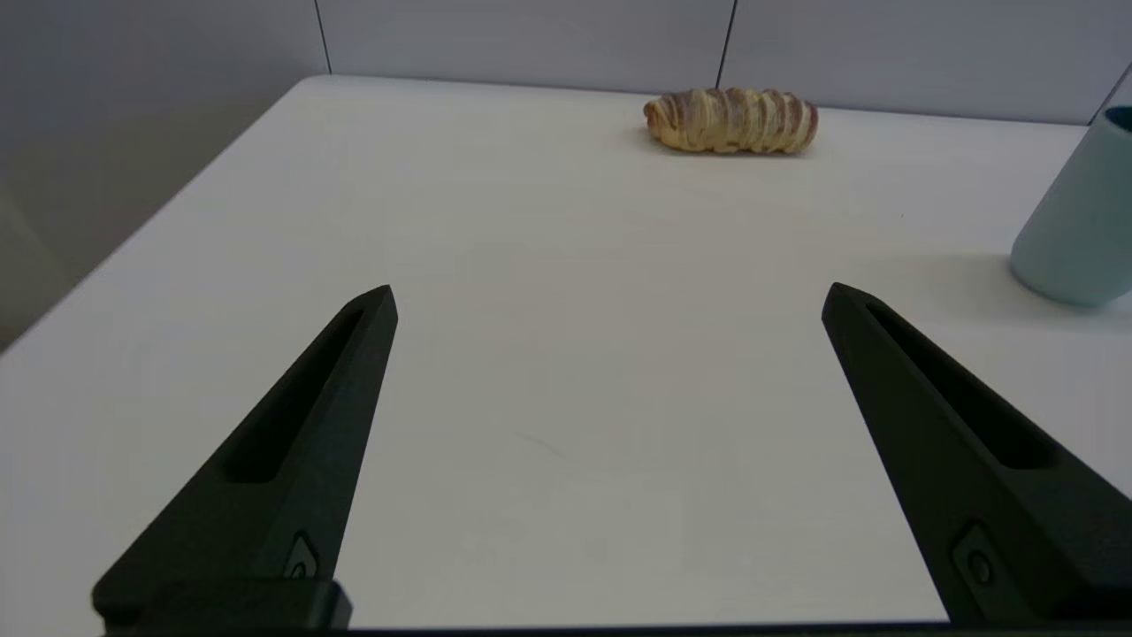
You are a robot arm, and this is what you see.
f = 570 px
<question>Report the depth value at the long bread.</question>
<answer>47.6 centimetres.</answer>
<question>With the gripper opened to 10 centimetres, will the long bread fit between the fingers? (yes/no)</question>
<answer>Yes.</answer>
<question>Give me a length estimate for the long bread.</question>
<answer>14.8 centimetres.</answer>
<question>Depth estimate for the light blue cup, please.</question>
<answer>33.7 centimetres.</answer>
